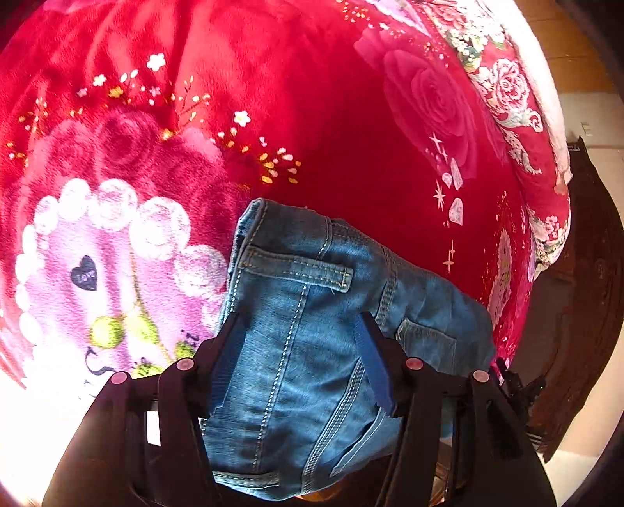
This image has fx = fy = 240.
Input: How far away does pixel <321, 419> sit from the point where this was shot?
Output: Around 13.0 centimeters
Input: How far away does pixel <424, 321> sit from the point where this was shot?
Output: Around 16.8 centimeters
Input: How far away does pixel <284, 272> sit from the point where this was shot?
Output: Around 11.5 centimeters
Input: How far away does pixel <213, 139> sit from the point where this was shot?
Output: Around 11.5 centimeters
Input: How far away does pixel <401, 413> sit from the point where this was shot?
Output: Around 6.0 centimeters
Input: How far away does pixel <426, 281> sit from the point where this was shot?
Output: Around 17.1 centimeters
